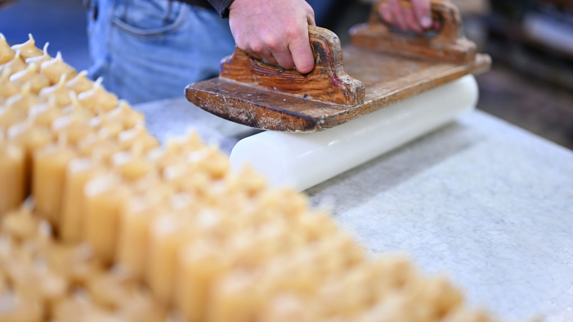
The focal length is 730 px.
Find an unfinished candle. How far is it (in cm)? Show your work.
Position in the image: (103, 213)
Edge pixels: (103, 262), (106, 175)
Apparent size = √((106 − 103)² + (262 − 175)²) = 87 px
True size ≈ 9.0 cm
Distance = focal length × true size / apparent size = 730 × 9.0 / 87 = 75.5 cm
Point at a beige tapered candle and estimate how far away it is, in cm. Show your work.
Position in the image: (50, 179)
Edge pixels: (46, 218), (61, 137)
Apparent size = √((61 − 46)² + (218 − 137)²) = 82 px
True size ≈ 8.8 cm
Distance = focal length × true size / apparent size = 730 × 8.8 / 82 = 78.3 cm
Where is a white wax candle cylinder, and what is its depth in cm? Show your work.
Position in the image: (352, 137)
Edge pixels: (234, 166), (476, 97)
Apparent size = √((476 − 234)² + (166 − 97)²) = 252 px
True size ≈ 37.7 cm
Distance = focal length × true size / apparent size = 730 × 37.7 / 252 = 109.2 cm
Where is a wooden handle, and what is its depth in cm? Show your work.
Position in the image: (297, 82)
Edge pixels: (221, 67), (363, 84)
Apparent size = √((363 − 221)² + (84 − 67)²) = 143 px
True size ≈ 20.5 cm
Distance = focal length × true size / apparent size = 730 × 20.5 / 143 = 104.7 cm
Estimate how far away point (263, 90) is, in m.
1.086
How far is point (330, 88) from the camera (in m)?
1.033
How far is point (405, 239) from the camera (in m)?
0.965
